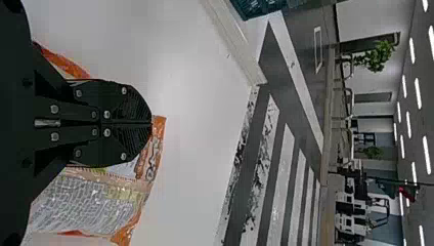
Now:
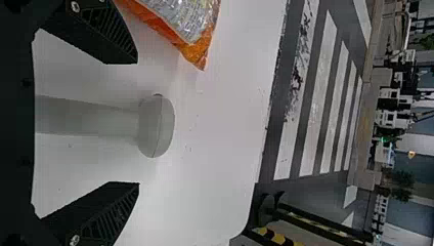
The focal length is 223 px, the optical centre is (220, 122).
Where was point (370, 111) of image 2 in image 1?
[329, 214]
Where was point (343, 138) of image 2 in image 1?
[306, 245]
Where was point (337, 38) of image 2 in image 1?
[295, 146]
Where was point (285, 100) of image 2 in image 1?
[244, 208]
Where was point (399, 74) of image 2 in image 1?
[351, 179]
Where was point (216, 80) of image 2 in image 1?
out of view
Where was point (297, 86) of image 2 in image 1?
[257, 193]
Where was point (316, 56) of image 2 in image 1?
[277, 163]
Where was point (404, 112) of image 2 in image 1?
[361, 217]
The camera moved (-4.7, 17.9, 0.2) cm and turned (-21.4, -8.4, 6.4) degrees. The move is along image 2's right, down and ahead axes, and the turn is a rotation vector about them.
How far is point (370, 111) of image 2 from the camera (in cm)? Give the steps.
In image 1: (329, 214)
Lens distortion: small
With the camera's turn undone = (329, 214) rotated by (21.4, 8.4, -6.4) degrees = (369, 115)
Parallax in y = 115 - 111 = 4 px, too small to triangulate
Estimated depth: about 601.9 cm
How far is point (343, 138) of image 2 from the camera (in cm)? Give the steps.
In image 1: (306, 245)
Lens distortion: small
With the camera's turn undone = (306, 245) rotated by (21.4, 8.4, -6.4) degrees = (342, 145)
Parallax in y = 145 - 138 = 7 px, too small to triangulate
Estimated depth: about 458.0 cm
